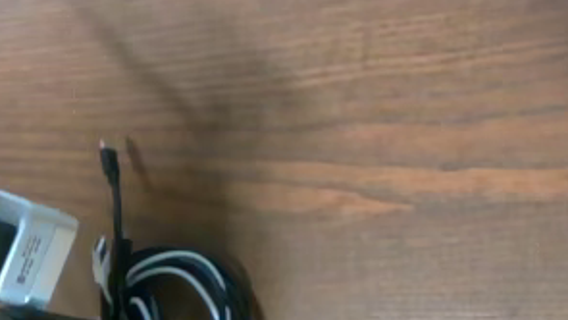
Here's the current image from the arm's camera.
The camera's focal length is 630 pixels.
Q1. From where this photo was taken, how far away is point 289,203?
A1. 37.0 cm

Q2. Tell me the distance from the viewpoint to point 395,33.
A2. 36.6 cm

Q3. how far away is point 16,85 from the camera in this shot
A3. 50.1 cm

Q4. Tell me which of point 183,108 and point 530,137 is more distant from the lens.
A4. Point 183,108

Q5. Camera distance of point 228,232?
A5. 38.4 cm

Q6. I want to know how far point 183,108 is from point 289,203.
A6. 10.3 cm

Q7. What distance is there between point 530,137 and point 395,33?
A7. 10.2 cm

